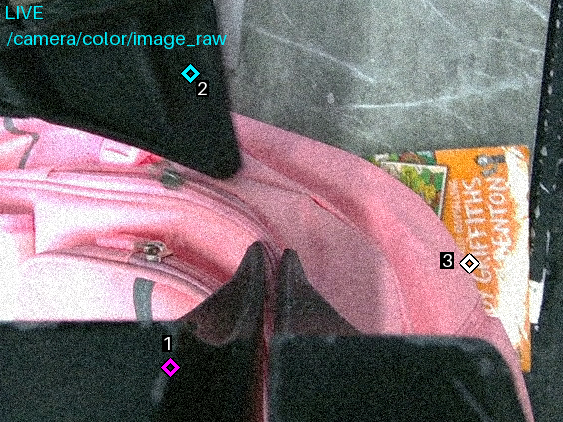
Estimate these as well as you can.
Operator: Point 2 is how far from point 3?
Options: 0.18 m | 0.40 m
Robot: 0.18 m
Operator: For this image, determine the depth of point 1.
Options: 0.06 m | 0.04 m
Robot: 0.04 m
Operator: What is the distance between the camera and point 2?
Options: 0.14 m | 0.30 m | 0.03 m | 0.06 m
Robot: 0.14 m
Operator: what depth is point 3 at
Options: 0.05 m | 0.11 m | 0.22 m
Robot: 0.22 m
